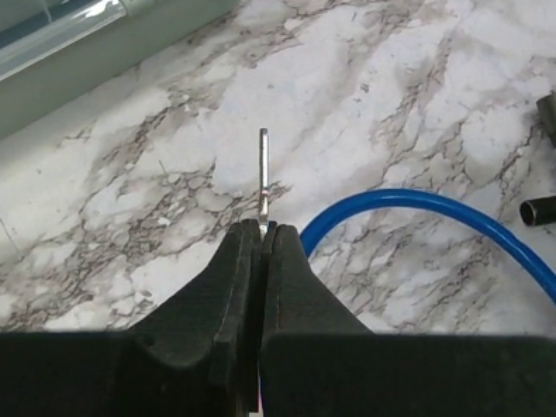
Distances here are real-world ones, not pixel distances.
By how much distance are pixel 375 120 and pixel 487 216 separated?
4.41 inches

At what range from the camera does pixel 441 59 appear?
446 mm

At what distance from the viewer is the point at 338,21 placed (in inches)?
17.44

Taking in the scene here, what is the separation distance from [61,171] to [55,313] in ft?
0.316

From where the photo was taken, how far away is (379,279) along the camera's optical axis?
39.3cm

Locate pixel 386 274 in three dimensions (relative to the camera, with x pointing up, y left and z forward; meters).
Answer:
(-0.046, -0.077, 0.395)

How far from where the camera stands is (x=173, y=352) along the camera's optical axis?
68mm

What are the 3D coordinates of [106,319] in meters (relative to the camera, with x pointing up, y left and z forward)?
(-0.071, 0.111, 0.366)

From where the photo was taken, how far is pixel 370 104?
0.427 m

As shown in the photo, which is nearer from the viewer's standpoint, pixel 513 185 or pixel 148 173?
pixel 148 173

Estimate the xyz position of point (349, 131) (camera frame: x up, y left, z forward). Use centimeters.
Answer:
(5.9, -5.5, 41.9)

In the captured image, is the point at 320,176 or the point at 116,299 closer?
the point at 116,299

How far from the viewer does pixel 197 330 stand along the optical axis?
7.9cm

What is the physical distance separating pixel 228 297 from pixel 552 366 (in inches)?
2.60

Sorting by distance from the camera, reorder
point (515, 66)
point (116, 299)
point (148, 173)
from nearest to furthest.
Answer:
1. point (116, 299)
2. point (148, 173)
3. point (515, 66)

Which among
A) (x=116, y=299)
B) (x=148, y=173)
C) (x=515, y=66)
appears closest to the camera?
(x=116, y=299)

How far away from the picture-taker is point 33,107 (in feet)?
1.206

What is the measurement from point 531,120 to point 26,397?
18.58 inches

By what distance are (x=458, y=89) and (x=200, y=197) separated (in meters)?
0.225

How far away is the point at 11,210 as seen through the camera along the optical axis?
1.231 feet

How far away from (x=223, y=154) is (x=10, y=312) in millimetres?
173

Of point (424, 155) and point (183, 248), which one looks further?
point (424, 155)

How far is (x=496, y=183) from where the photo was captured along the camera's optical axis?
423mm
